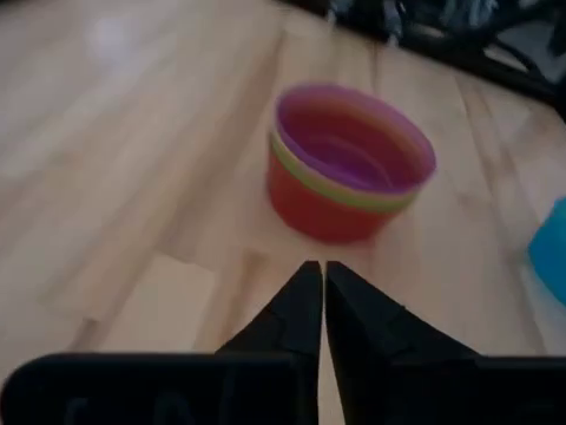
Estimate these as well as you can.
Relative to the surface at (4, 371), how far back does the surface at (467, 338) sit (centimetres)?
8.2 cm
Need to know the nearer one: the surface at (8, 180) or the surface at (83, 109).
the surface at (8, 180)
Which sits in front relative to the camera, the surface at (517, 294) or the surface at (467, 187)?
the surface at (517, 294)
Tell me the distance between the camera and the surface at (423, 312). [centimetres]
25.5 cm
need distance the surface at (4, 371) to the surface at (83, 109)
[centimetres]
20.6 cm
